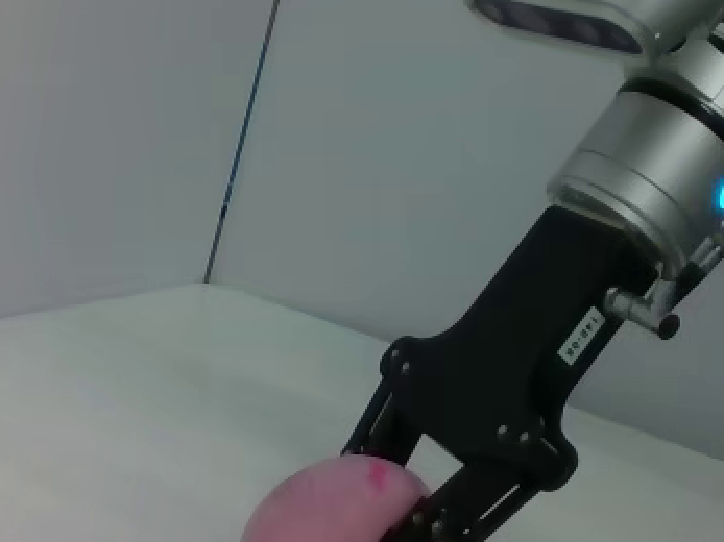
The spot at pixel <374, 370> lies at roughly 79.2 cm from the camera.
The estimated depth of the spot at pixel <201, 294> from the camera is 86.7 cm.
Behind the spot at pixel <17, 395>, at a greater camera distance, sits the spot at pixel <99, 259>, by 18.4 cm.
